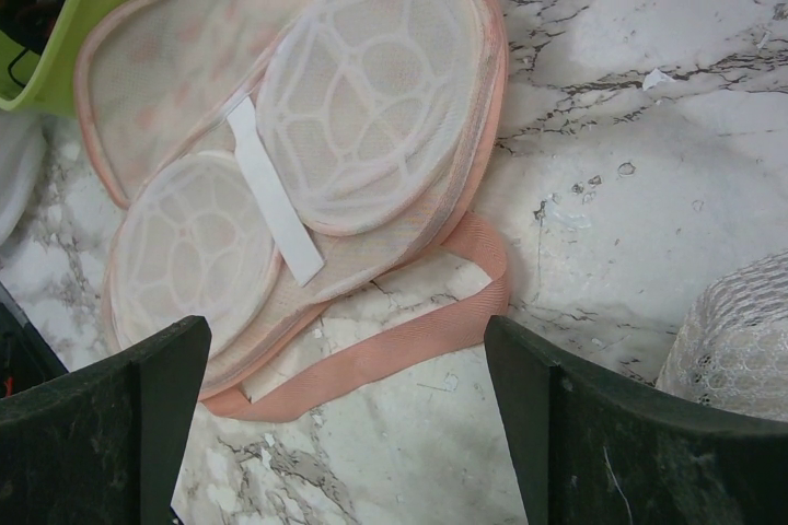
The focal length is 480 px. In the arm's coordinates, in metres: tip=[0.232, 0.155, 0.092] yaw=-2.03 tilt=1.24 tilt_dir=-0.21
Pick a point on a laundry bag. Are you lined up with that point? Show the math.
Laundry bag: pixel (289, 117)
Spot straight below the gripper: (455, 346)
Offset right in the picture ~ -0.088 m
Offset up in the picture ~ 0.140 m
Picture right, in the arm's axes = (cos(yaw), sin(yaw)) = (cos(-2.03), sin(-2.03)) = (-0.443, -0.896)
Picture up, in the arm's axes = (-sin(yaw), cos(yaw)) = (0.896, -0.443)
Move = offset right * picture right + offset up * picture up = -0.088 * (-0.443, -0.896) + 0.140 * (0.896, -0.443) = (0.164, 0.017) m
New position = tip + move = (0.232, 0.155) + (0.164, 0.017) = (0.396, 0.172) m
Distance to move = sqrt(0.164**2 + 0.017**2) = 0.165 m
Lined up (within 0.02 m)? 0.165 >= 0.02, so no
